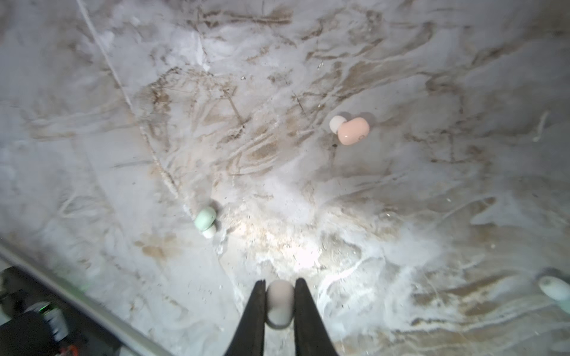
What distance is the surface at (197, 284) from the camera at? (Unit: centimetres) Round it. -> 20 cm
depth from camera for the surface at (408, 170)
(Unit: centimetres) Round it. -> 15 cm
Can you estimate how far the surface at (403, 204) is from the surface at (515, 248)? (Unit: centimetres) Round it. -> 7 cm
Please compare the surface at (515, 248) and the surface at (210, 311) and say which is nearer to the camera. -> the surface at (515, 248)
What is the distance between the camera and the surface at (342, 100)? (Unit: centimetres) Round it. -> 15 cm
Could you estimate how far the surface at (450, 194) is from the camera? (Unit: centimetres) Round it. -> 14 cm
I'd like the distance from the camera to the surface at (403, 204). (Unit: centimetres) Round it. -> 15 cm
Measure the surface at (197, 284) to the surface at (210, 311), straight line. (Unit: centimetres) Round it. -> 3 cm
